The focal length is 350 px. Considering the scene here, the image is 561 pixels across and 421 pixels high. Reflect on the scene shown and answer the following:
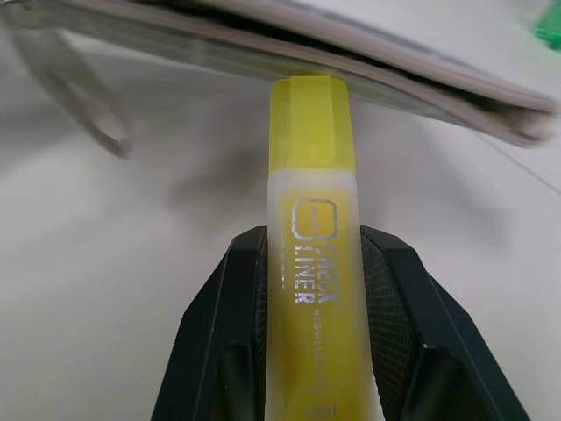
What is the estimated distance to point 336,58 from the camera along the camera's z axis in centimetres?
8.9

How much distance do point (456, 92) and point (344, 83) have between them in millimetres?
32

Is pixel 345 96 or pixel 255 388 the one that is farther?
pixel 345 96

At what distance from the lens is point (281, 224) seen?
0.084 m

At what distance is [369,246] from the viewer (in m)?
0.081

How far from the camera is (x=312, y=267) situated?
3.11 inches

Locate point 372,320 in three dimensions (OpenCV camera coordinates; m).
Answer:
(0.021, 0.024, 0.076)

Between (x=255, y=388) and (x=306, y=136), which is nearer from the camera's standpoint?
(x=255, y=388)

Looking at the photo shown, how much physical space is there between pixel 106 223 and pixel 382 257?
111mm

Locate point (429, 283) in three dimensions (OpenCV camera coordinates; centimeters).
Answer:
(2.9, 1.4, 6.6)

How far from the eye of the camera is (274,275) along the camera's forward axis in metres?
0.080

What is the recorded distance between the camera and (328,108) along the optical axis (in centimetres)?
9.3

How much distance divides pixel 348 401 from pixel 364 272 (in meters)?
0.028

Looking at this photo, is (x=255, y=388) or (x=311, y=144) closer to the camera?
(x=255, y=388)

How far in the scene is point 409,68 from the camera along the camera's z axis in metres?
0.088

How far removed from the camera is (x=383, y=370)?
0.231 feet

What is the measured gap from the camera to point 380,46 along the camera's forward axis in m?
0.082

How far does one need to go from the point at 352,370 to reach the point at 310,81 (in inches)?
2.90

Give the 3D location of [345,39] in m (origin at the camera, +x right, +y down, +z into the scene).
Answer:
(0.016, -0.040, 0.080)

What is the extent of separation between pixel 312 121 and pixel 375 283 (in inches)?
1.78
